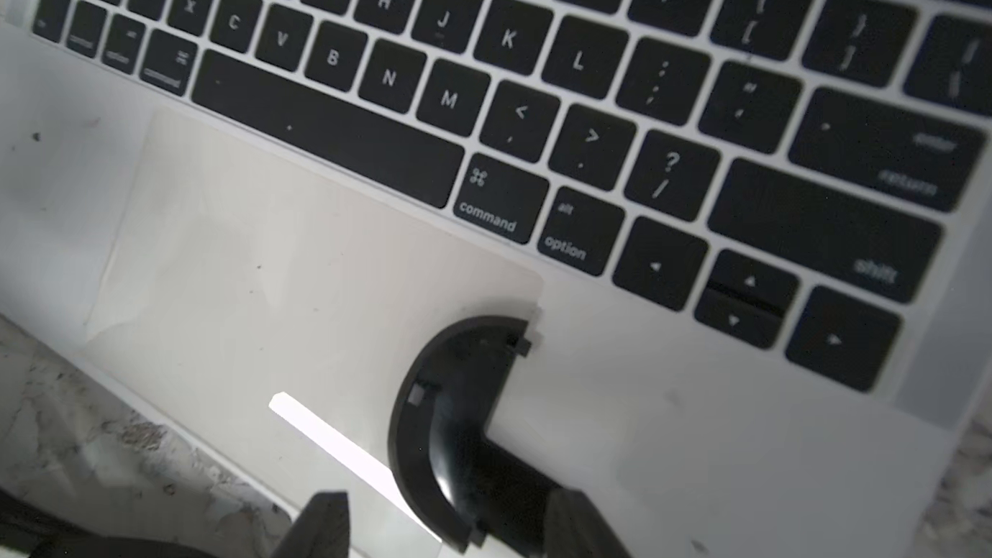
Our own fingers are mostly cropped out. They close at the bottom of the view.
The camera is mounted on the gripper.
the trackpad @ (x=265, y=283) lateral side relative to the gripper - left
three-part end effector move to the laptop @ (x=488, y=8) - right 0.8 centimetres; up 8.4 centimetres; forward 7.7 centimetres
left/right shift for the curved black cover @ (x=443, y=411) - left 0.3 centimetres
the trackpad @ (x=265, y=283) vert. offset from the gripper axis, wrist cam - up 1.4 centimetres
